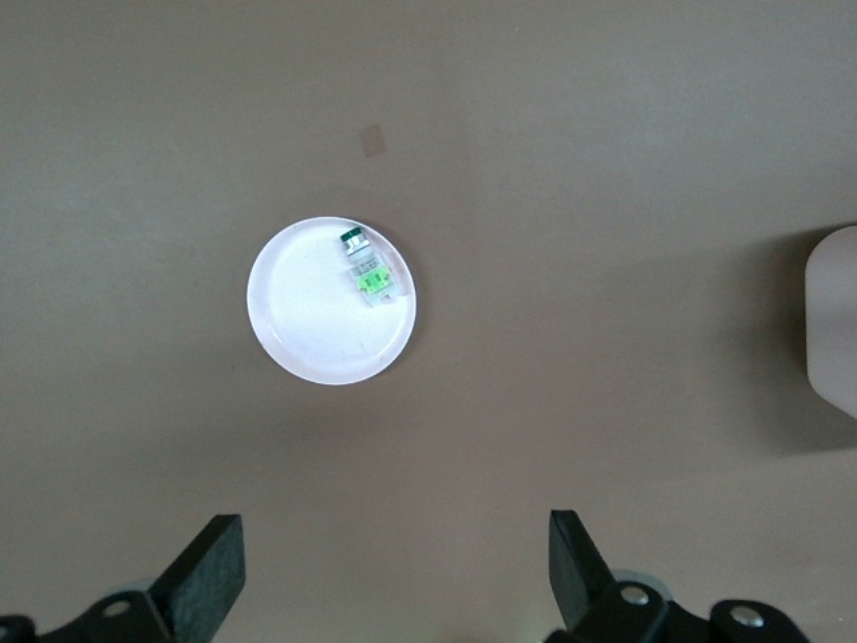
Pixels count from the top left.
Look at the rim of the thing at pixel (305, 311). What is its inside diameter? 6.8 in
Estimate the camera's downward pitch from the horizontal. 79 deg
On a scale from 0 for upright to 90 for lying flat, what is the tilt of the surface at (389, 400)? 90 deg
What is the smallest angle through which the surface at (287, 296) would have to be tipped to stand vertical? 88 deg
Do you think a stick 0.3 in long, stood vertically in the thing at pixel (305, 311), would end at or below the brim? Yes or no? Yes
